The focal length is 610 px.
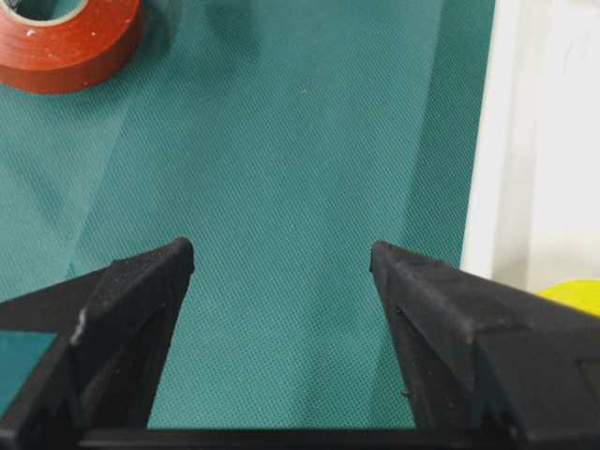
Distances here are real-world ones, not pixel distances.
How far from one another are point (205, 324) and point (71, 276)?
5.3 centimetres

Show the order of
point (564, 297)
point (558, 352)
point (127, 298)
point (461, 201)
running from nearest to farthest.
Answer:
1. point (558, 352)
2. point (127, 298)
3. point (564, 297)
4. point (461, 201)

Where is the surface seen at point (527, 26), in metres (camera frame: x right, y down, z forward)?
(0.107, -0.096, 0.281)

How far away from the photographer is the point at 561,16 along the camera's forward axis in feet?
0.937

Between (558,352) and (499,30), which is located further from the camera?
(499,30)

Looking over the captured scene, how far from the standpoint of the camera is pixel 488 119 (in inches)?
8.52

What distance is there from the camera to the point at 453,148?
10.18 inches

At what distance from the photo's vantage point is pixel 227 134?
0.249m

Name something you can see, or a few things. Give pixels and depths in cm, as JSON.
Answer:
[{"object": "red tape roll", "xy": [70, 42], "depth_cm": 23.2}]

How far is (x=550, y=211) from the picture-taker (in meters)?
0.255

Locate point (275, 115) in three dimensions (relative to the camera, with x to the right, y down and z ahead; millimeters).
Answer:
(-9, -49, 254)

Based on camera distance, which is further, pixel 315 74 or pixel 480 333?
pixel 315 74

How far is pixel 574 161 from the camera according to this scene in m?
0.263

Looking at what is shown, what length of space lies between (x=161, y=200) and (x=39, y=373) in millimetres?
163

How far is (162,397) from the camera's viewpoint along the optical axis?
0.711ft

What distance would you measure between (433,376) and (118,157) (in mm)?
164

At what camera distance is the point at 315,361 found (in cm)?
22.6

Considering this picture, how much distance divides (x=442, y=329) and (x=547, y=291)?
138 millimetres
